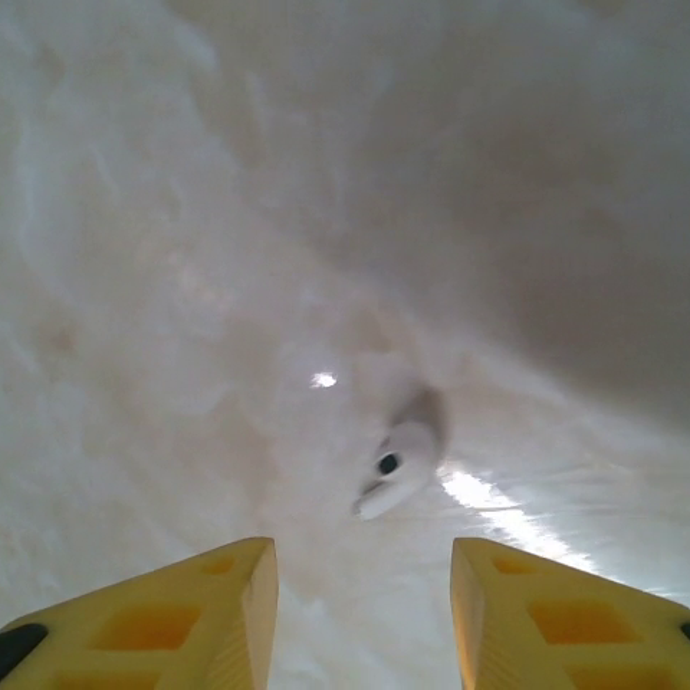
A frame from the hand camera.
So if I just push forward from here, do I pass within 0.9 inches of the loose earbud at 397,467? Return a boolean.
true

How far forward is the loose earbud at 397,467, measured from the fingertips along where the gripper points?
1.5 inches

